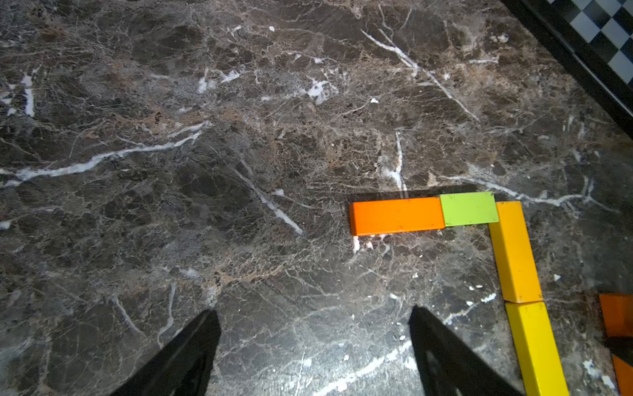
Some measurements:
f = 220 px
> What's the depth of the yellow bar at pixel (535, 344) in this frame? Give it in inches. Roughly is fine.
Looks like 8 in.
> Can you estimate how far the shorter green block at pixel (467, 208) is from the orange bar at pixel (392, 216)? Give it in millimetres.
I'd say 79 mm.
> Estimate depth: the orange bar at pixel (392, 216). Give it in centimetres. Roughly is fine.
21 cm from the camera.
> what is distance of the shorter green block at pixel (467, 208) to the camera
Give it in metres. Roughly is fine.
0.22 m from the camera.
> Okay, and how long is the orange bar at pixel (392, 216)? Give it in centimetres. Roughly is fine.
I'd guess 9 cm.
